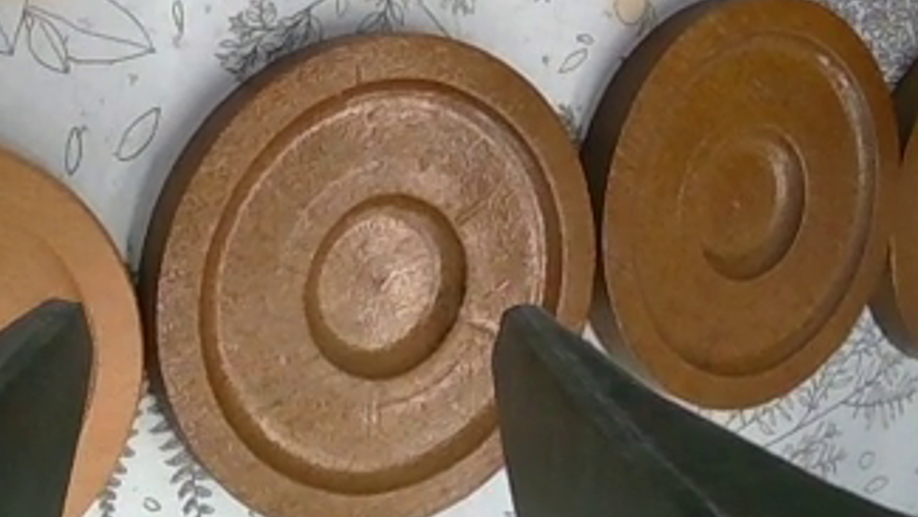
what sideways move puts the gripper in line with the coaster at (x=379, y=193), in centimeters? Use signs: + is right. +1.8
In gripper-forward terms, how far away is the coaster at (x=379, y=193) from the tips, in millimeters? 66
